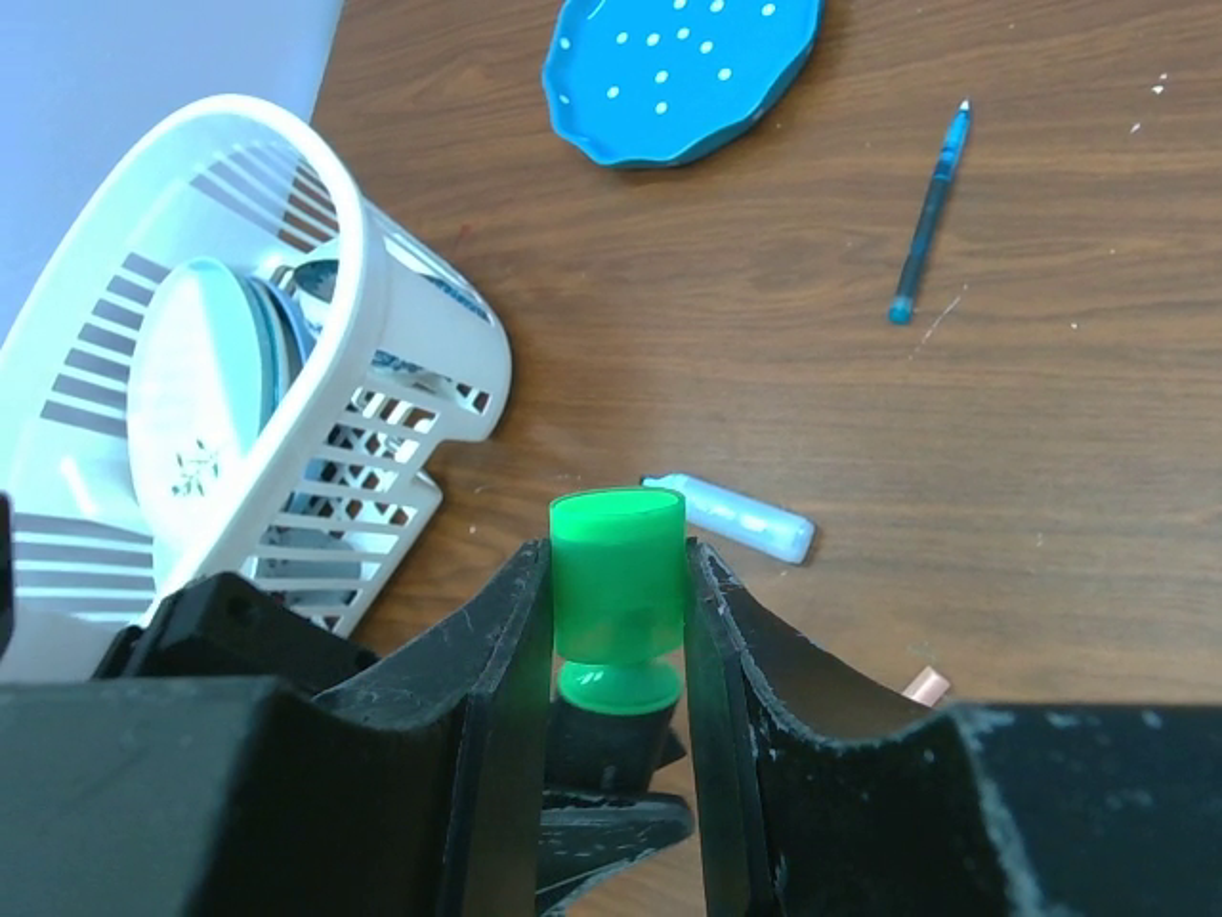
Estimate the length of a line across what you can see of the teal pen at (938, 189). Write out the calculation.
Physical size: about 12.2 cm
Opposite edges: (897, 324), (967, 100)
Size in the image = sqrt((967 - 897)^2 + (324 - 100)^2) = 235 px
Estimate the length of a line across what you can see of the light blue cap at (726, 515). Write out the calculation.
Physical size: about 2.4 cm
Opposite edges: (719, 534), (735, 491)
Size in the image = sqrt((735 - 719)^2 + (534 - 491)^2) = 46 px
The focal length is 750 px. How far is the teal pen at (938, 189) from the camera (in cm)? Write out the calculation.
Depth = focal length * physical size / size in the image = 750 * 12.2 / 235 = 38.9 cm
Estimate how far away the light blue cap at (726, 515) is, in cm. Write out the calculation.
Depth = focal length * physical size / size in the image = 750 * 2.4 / 46 = 39.1 cm
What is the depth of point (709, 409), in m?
0.421
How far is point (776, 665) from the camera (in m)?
0.086
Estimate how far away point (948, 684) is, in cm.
32.9
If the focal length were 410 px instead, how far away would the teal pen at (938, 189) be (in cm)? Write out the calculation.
Depth = focal length * physical size / size in the image = 410 * 12.2 / 235 = 21.3 cm
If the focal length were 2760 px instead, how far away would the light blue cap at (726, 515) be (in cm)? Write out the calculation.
Depth = focal length * physical size / size in the image = 2760 * 2.4 / 46 = 144.0 cm
